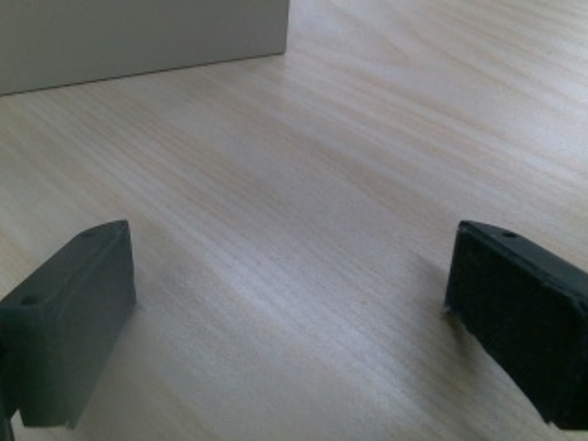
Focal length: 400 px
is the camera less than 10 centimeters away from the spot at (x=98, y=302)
Yep
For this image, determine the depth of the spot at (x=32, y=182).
12 centimeters
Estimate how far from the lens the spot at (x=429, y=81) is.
16 centimeters
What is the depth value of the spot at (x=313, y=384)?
10 centimeters
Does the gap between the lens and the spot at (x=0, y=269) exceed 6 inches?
Nope
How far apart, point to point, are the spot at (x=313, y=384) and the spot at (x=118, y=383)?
5 centimeters
